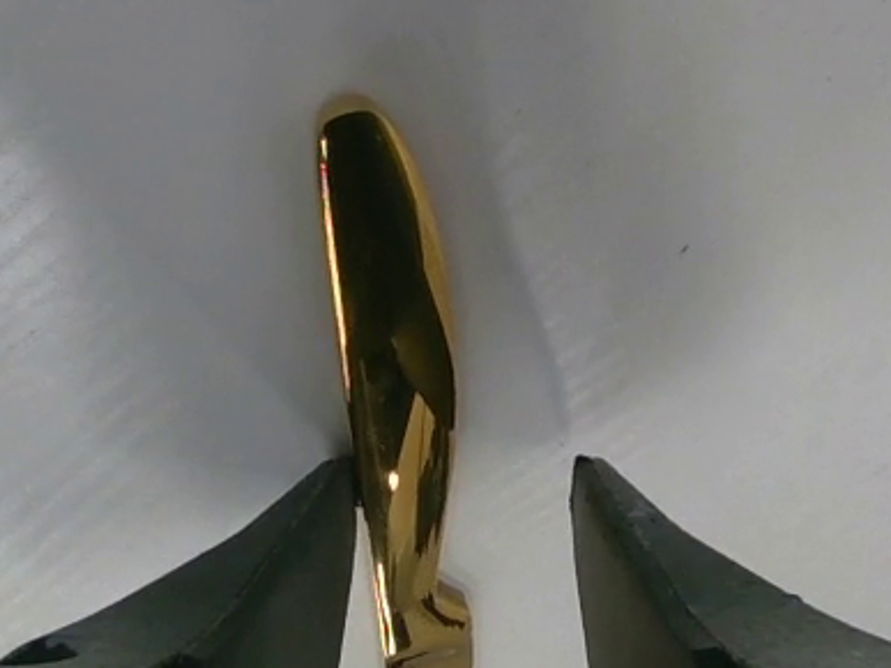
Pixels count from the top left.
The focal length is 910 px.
Is the separation between the knife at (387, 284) and the tool tip below 0.024 m? Reply YES or NO.
NO
